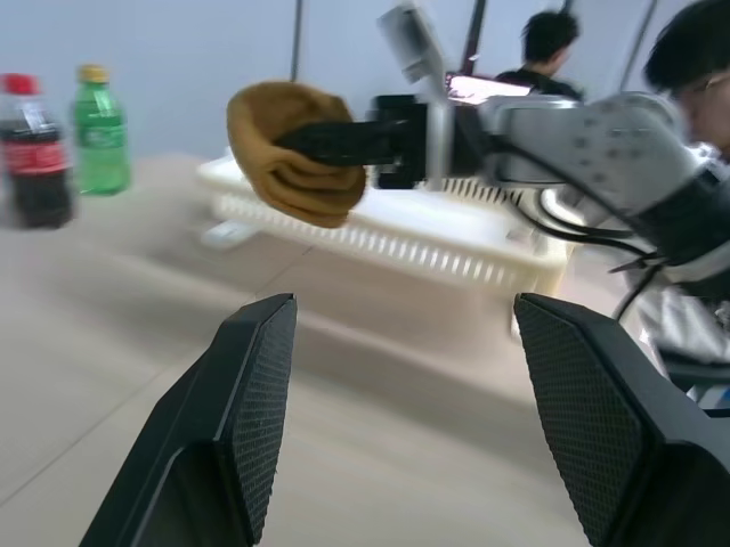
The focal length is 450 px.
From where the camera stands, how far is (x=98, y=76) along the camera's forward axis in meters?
0.555

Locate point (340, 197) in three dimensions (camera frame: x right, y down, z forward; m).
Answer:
(-0.017, -0.053, 0.306)

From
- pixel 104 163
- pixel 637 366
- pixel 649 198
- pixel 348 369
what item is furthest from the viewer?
pixel 104 163

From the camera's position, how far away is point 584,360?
72 millimetres

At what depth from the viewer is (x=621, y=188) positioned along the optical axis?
0.857ft

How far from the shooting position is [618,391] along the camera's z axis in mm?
63

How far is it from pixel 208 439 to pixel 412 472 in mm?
251

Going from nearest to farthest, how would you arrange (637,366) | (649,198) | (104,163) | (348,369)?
(637,366)
(649,198)
(348,369)
(104,163)

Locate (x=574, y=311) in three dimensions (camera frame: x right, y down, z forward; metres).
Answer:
(0.039, 0.007, 0.083)

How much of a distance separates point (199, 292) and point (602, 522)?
0.413m

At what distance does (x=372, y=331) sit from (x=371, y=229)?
0.301ft

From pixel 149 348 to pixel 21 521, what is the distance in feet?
0.467

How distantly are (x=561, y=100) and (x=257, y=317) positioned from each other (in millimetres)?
260

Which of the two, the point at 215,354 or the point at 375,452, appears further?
the point at 375,452

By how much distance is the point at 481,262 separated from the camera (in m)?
0.385

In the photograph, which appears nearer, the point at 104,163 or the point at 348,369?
the point at 348,369

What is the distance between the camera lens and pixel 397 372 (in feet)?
1.187

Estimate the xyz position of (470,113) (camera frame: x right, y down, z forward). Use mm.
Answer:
(66, -102, 282)

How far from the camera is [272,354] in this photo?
0.260ft

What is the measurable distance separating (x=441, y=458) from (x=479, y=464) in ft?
0.080

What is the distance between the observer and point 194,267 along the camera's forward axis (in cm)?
46.7

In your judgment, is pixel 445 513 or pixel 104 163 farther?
pixel 104 163

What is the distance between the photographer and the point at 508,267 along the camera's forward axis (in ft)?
1.256
